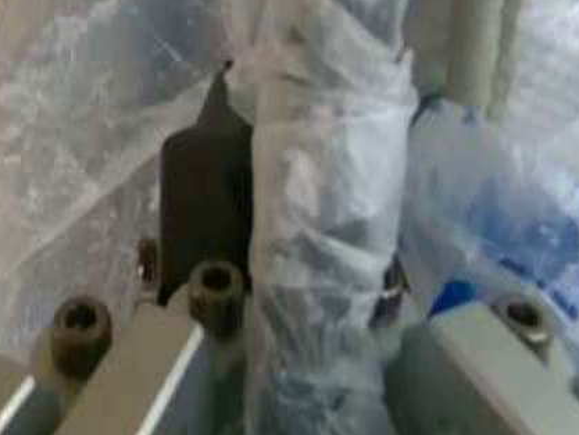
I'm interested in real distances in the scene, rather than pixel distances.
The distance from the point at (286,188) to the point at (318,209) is 5 millimetres.
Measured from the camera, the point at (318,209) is 94 millimetres away.
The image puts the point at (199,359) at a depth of 97 millimetres.
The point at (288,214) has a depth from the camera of 95 millimetres.
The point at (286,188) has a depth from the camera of 95 millimetres.
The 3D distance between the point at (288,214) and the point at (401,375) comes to 26 millimetres.
